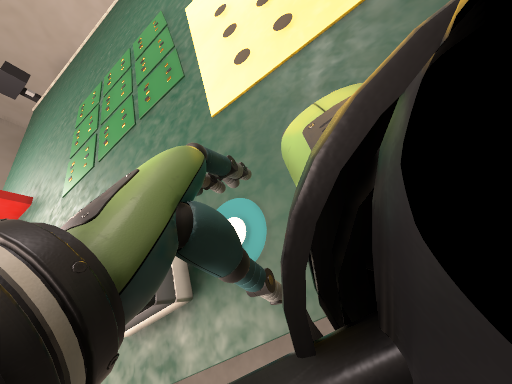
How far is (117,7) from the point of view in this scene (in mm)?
2064

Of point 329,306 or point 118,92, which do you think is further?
point 118,92

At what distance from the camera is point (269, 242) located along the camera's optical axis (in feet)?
1.302

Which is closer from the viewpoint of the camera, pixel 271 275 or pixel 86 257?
pixel 86 257

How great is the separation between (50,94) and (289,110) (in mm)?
3251

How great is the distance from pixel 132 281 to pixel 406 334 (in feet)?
0.242

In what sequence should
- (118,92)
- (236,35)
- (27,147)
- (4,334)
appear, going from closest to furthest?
1. (4,334)
2. (236,35)
3. (118,92)
4. (27,147)

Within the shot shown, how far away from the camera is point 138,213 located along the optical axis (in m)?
0.078

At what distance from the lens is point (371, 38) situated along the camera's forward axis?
1.418 feet

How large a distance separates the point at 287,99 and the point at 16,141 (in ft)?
18.433

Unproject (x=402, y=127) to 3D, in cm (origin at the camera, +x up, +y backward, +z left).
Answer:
(0.5, -1.6, -1.1)

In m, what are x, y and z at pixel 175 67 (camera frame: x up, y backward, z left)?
(0.517, -0.864, 0.334)

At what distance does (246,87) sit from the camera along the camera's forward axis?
1.895ft

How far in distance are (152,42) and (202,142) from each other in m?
0.959

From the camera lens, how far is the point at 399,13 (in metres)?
0.418

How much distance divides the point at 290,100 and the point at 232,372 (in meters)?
1.349

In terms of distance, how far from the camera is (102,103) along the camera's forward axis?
1219 millimetres

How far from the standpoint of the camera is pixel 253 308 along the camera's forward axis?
37.0cm

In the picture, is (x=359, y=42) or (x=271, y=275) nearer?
(x=271, y=275)

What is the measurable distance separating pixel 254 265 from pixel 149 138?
808 mm

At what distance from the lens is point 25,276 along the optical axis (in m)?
0.047

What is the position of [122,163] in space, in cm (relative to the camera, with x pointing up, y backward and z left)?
(11.4, -83.6, 53.6)

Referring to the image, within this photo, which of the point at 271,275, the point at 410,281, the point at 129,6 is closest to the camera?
the point at 410,281
